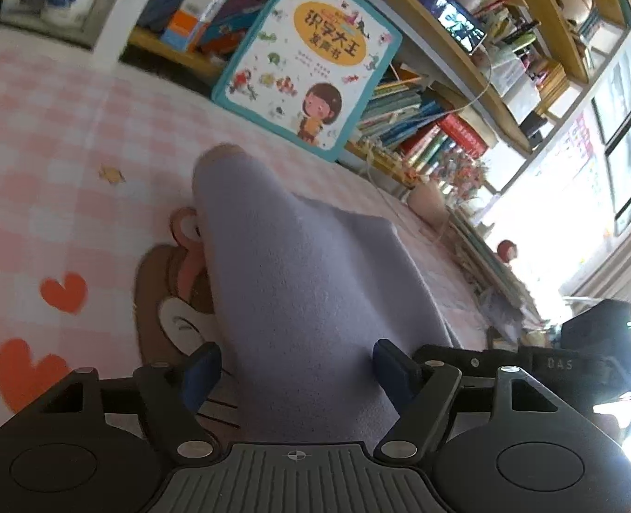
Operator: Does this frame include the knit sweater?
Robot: no
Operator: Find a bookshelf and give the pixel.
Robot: <460, 58>
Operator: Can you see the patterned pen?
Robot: no
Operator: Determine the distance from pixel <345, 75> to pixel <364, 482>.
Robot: 0.592 meters
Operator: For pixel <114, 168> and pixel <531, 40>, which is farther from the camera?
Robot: pixel <531, 40>
